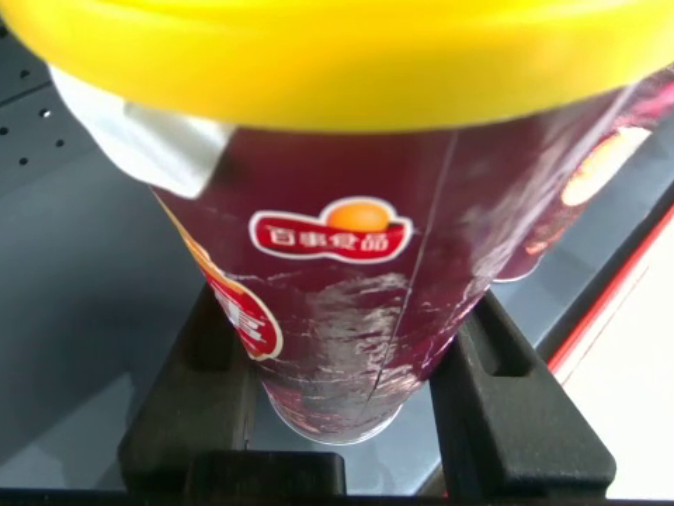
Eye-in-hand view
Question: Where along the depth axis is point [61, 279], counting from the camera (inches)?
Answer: 9.5 inches

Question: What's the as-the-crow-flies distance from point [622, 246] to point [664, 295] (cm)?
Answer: 4.6 centimeters

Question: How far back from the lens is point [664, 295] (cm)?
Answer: 32.8 centimeters

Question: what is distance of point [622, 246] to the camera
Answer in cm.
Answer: 32.3 centimeters

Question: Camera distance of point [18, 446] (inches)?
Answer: 7.7 inches

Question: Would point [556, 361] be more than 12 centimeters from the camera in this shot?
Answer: yes

